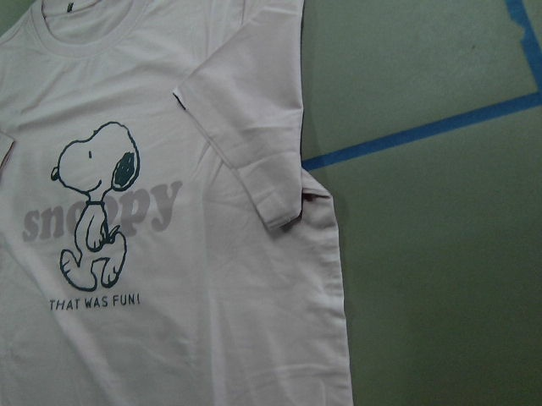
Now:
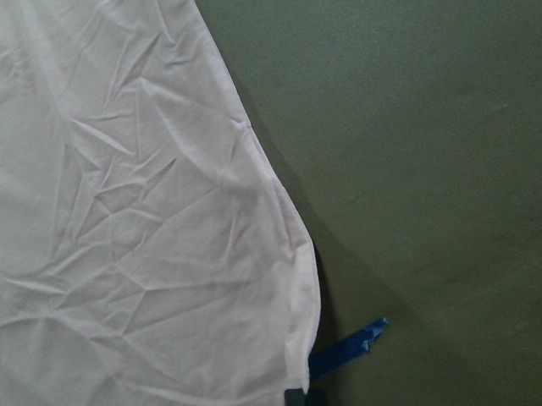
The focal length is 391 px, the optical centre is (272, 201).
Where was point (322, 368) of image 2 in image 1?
out of view
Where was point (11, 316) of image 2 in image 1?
out of view
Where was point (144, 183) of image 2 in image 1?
out of view
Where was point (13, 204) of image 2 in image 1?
out of view
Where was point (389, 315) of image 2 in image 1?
out of view
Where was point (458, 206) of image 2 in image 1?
out of view
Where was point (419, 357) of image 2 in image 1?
out of view
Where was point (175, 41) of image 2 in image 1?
out of view
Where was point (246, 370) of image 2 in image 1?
out of view
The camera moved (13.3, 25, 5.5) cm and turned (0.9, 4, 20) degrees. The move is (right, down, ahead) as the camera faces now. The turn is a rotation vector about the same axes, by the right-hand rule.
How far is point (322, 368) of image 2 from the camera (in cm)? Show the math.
Same point in image 1: out of view, so can't triangulate
Estimated depth ≈ 18.8 cm
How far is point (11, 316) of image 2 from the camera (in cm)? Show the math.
Same point in image 1: out of view, so can't triangulate
Estimated depth ≈ 26.2 cm
